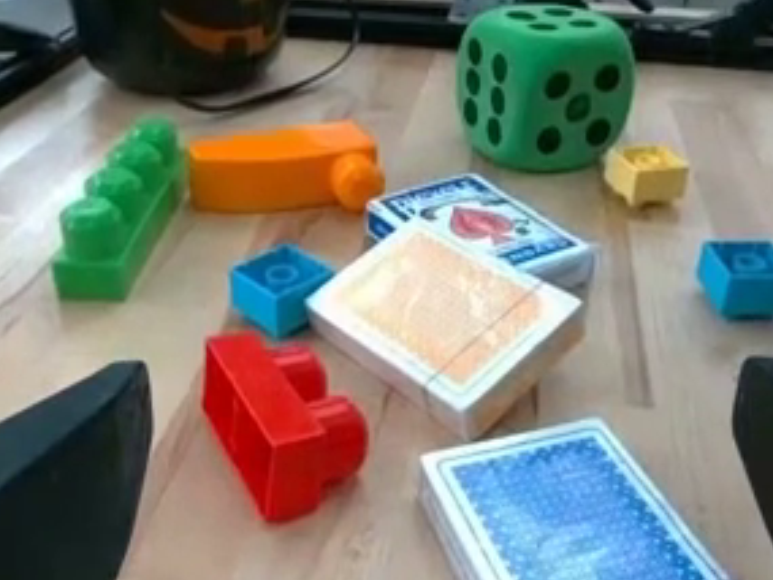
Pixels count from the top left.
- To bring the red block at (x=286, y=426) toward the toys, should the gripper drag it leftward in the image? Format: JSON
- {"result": "no"}
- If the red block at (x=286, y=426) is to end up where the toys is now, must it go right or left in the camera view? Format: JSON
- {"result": "right"}
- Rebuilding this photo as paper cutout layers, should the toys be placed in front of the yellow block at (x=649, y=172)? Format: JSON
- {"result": "yes"}
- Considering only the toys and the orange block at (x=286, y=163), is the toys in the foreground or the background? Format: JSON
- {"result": "the foreground"}
